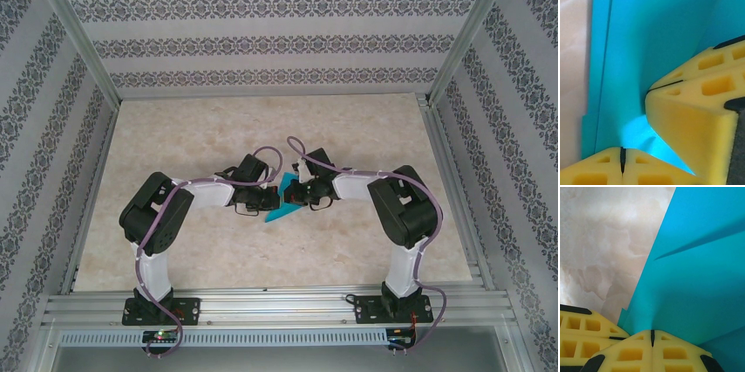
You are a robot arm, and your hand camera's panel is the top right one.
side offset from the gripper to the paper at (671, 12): 0.020 meters right.
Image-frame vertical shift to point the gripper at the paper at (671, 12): Up.
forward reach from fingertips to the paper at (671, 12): 0.028 meters.
